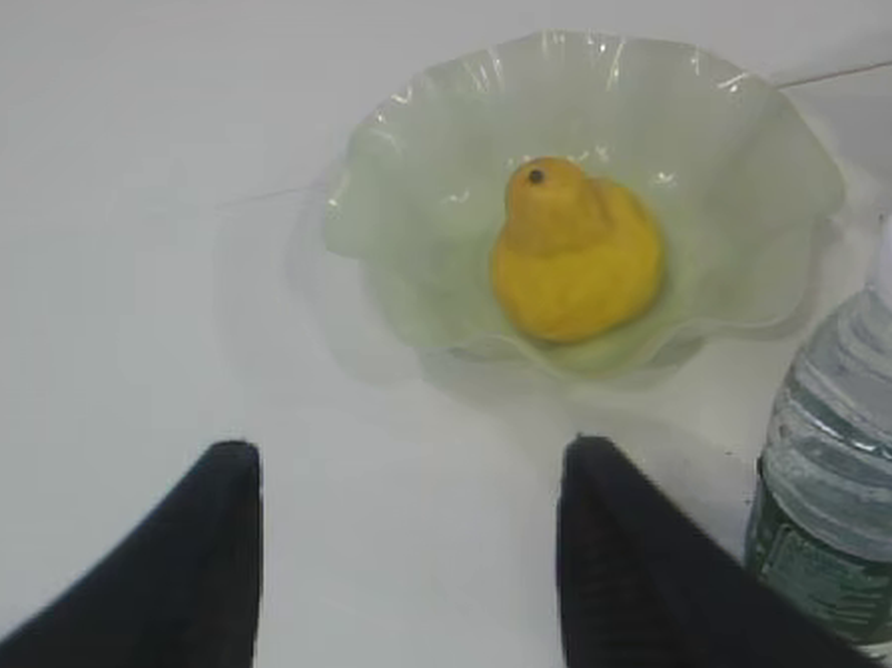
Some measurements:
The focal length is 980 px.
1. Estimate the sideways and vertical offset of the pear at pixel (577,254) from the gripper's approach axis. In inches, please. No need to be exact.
right by 3 inches; down by 3 inches
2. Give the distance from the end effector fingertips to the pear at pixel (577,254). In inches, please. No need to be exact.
roughly 11 inches
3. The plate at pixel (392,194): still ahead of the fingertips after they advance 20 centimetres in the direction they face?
yes
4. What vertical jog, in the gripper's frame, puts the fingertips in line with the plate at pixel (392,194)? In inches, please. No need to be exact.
down by 3 inches
